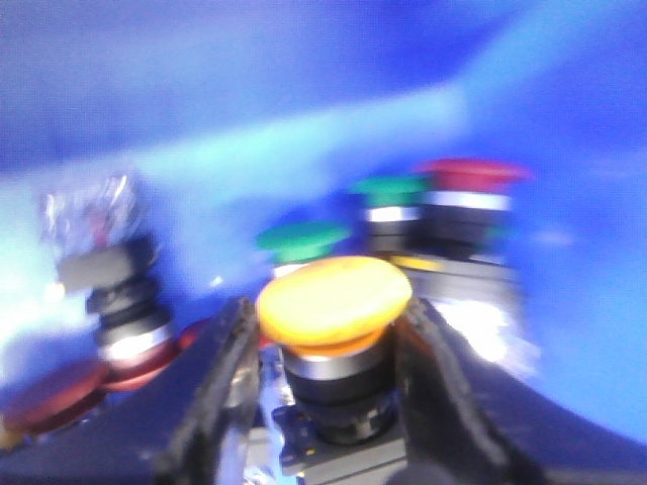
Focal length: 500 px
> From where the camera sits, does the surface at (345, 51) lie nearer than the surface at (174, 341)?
No
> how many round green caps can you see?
There are two green caps.
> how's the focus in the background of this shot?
blurry
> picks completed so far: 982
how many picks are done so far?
982 picks have been completed so far.
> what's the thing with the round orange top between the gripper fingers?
a push button
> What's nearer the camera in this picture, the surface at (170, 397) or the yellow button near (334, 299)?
The surface at (170, 397)
